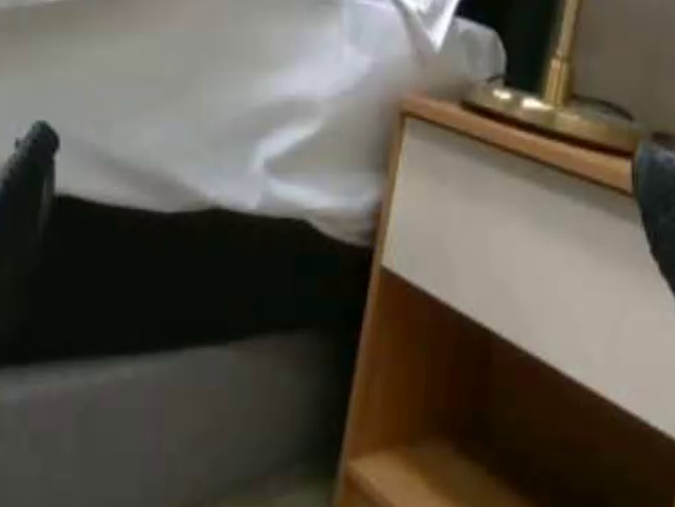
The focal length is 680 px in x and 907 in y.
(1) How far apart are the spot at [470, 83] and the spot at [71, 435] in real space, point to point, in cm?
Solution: 57.8 cm
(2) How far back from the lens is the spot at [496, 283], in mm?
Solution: 723 mm
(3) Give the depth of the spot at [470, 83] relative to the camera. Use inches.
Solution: 34.8 in
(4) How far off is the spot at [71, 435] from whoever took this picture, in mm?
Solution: 676 mm
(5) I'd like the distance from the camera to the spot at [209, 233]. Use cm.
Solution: 72.9 cm
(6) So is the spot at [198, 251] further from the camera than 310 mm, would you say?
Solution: yes
